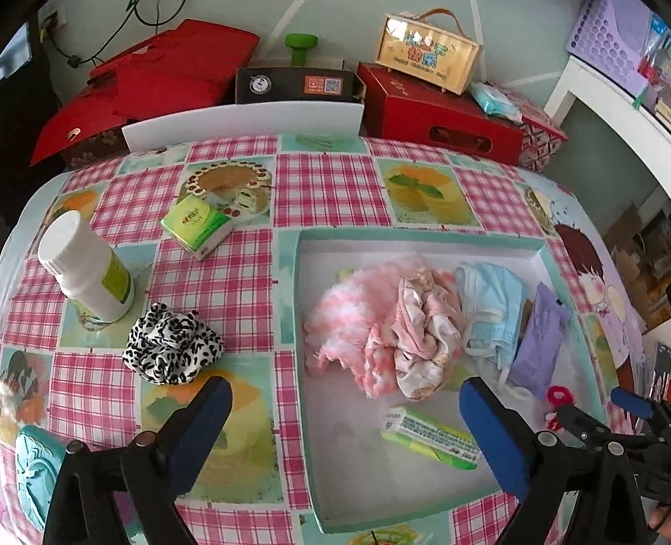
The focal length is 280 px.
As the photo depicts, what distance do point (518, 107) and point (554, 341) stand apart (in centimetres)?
57.7

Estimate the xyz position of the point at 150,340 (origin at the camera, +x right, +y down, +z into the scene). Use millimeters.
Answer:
(-131, 45, 165)

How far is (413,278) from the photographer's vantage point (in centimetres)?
19.3

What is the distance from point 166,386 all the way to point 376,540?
0.196 m

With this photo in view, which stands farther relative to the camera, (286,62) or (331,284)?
(286,62)

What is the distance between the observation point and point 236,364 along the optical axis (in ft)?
0.643

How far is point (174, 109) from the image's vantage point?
33.5 cm

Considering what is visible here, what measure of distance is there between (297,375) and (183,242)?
0.158 meters

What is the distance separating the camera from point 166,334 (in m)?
0.161

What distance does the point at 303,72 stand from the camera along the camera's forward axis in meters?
0.339

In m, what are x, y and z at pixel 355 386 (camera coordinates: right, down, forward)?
(0.015, 0.083, 0.194)

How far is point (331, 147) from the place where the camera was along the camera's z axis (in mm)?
347

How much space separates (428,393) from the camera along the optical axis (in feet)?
0.555

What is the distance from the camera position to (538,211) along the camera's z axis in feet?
1.164

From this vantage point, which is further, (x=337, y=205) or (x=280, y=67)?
(x=280, y=67)

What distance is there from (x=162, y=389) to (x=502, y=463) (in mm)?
221

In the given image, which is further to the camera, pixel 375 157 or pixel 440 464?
pixel 375 157
